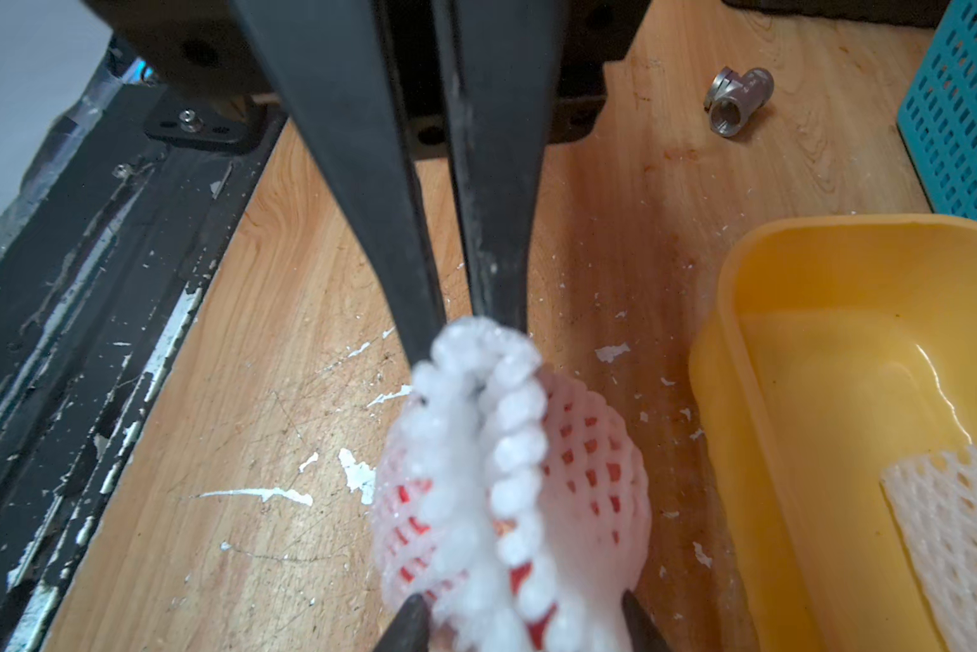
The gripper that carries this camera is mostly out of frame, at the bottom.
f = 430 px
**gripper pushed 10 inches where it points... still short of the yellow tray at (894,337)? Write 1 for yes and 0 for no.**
0

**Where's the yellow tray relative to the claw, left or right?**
Right.

